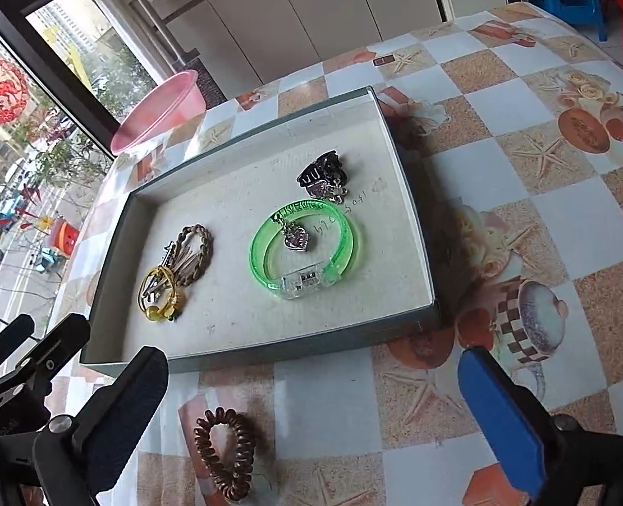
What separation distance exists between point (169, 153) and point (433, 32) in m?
0.39

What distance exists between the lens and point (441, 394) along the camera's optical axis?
0.530 ft

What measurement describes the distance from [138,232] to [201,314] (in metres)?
0.17

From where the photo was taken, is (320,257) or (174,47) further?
(174,47)

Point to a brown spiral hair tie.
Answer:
(225, 452)

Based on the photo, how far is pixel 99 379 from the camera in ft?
0.90

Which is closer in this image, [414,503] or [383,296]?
[414,503]

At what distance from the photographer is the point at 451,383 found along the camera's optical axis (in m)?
0.16

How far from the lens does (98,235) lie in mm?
404

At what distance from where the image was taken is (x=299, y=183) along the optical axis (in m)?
0.27

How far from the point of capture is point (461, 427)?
5.80 inches

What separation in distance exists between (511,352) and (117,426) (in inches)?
7.01

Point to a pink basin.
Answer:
(158, 109)

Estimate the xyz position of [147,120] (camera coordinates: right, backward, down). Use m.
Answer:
(-0.621, -1.133, -0.499)

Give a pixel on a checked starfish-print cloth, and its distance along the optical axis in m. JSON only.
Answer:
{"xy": [573, 217], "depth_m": 0.173}

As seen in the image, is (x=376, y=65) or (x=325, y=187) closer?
(x=325, y=187)

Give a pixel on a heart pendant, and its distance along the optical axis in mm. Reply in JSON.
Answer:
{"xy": [296, 237], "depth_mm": 250}

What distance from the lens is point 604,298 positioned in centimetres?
14.1

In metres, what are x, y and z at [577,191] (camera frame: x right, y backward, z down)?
(0.179, -0.179, -0.041)

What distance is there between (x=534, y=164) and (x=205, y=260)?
0.893 ft

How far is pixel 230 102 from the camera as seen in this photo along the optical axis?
1.513 feet

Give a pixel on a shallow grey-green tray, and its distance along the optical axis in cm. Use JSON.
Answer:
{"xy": [377, 334], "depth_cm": 17.8}
